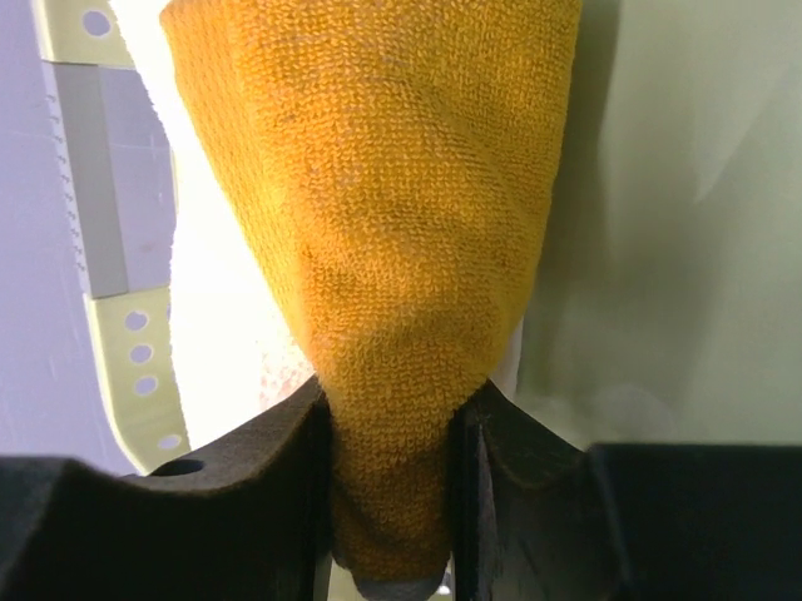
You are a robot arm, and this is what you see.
Prompt: How far ahead of the fingertips is the yellow towel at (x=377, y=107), measured along the gripper's pointing direction?
Response: 0.5 centimetres

